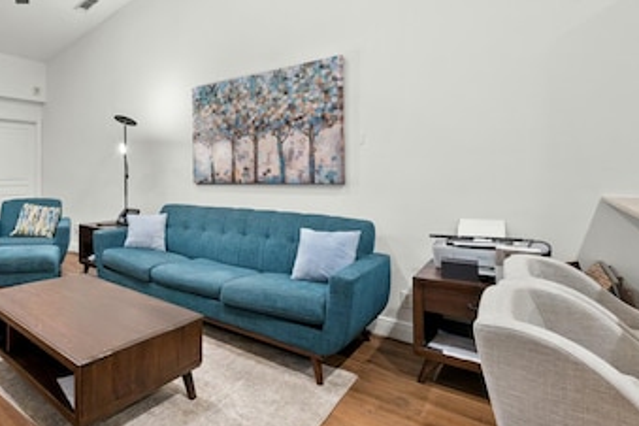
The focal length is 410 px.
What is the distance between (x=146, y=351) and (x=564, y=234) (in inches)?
90.1

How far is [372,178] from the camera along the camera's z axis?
304cm

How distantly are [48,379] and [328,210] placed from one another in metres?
2.12

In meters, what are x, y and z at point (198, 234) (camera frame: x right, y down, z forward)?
(-1.07, 0.18, 3.39)

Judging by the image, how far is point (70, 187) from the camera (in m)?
4.93

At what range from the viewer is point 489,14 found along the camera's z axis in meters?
2.65

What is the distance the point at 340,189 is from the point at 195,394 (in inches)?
68.1

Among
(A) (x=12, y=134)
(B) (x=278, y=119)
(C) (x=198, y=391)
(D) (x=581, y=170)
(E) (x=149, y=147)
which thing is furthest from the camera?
(A) (x=12, y=134)

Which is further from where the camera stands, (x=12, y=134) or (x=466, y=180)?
(x=12, y=134)

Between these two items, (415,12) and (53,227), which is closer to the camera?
(415,12)

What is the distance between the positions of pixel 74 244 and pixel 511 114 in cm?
508

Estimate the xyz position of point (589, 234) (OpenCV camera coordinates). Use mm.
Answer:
(1342, 90, 2592)

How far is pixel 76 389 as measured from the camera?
1474mm

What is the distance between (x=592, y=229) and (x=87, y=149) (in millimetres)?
4943

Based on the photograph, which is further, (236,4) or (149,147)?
(149,147)

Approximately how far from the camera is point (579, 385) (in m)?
0.99

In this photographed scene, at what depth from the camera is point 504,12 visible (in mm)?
2620

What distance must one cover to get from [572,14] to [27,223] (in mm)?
4481

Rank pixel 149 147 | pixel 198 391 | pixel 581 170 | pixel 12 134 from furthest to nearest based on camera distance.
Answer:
pixel 12 134 → pixel 149 147 → pixel 581 170 → pixel 198 391

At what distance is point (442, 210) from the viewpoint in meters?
2.87

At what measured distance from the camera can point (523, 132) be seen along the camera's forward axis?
2.65 meters

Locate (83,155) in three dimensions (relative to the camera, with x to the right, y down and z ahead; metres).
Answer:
(-3.10, -0.75, 4.77)

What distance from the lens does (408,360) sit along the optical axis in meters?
2.72
